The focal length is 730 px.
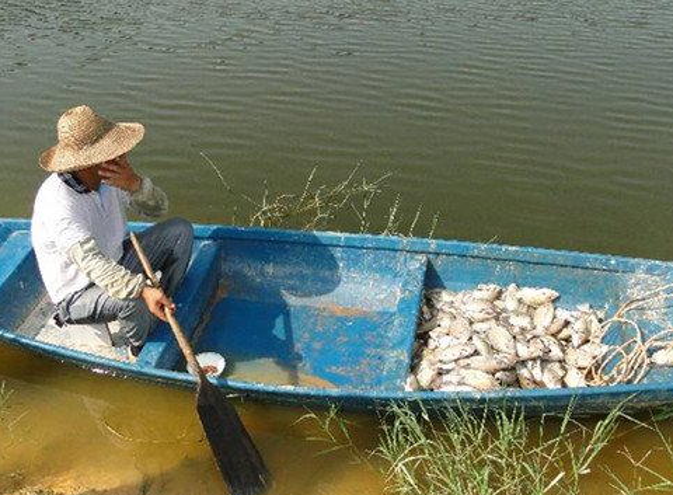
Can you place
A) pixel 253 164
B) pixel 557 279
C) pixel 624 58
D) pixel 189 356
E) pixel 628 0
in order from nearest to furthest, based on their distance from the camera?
pixel 189 356
pixel 557 279
pixel 253 164
pixel 624 58
pixel 628 0

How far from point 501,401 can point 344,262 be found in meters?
1.94

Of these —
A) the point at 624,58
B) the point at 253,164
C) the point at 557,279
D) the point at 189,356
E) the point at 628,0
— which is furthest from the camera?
the point at 628,0

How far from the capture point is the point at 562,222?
700 cm

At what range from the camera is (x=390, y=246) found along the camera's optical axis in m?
5.61

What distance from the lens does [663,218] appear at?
699 cm

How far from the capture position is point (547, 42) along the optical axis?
1055 cm

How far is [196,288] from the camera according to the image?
535 centimetres

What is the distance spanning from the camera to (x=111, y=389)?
5.29 metres

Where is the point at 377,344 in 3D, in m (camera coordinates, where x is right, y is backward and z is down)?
(0.31, -5.43, 0.72)

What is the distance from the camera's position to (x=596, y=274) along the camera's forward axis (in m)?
5.31

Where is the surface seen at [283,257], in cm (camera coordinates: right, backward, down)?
(-42, -587, 8)

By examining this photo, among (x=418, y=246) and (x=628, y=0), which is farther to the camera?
(x=628, y=0)

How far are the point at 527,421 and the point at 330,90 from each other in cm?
585

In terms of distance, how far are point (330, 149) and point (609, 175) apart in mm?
2986

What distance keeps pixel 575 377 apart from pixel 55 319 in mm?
3483

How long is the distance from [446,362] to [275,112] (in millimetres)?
4995

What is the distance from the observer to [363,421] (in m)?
4.89

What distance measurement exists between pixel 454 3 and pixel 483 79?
9.62ft

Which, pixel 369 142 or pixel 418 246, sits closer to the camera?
pixel 418 246

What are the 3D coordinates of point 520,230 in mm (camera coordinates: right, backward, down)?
(1731, -6905, -158)

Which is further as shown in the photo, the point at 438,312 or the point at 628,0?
the point at 628,0

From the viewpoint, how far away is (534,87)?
9.35 meters
